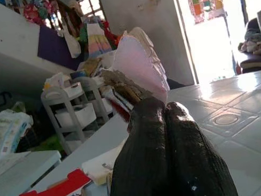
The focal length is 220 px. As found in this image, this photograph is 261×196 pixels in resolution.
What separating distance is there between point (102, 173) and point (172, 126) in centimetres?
34.1

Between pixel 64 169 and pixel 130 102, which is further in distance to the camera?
pixel 64 169

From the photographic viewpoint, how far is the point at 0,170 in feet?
4.449

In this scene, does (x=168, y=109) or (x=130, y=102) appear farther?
(x=130, y=102)

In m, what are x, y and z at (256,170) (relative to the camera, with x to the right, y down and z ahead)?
(0.165, 0.095, 0.275)

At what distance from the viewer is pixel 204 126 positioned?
0.461 m

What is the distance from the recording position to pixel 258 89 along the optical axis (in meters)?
0.566

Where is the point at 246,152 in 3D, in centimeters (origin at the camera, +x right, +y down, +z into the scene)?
(17.8, 8.4, 32.3)

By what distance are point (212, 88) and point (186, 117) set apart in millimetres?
680

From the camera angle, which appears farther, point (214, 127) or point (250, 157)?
point (214, 127)

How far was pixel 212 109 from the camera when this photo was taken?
534 millimetres

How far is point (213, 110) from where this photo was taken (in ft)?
1.720

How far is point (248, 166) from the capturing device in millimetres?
290

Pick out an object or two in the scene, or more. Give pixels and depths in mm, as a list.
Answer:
- crumpled wrapper [139, 68]: 117 mm

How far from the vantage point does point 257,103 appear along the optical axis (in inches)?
18.96

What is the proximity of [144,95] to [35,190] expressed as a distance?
1.286ft

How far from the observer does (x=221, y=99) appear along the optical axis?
58.7cm

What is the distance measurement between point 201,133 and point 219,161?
0.42 inches
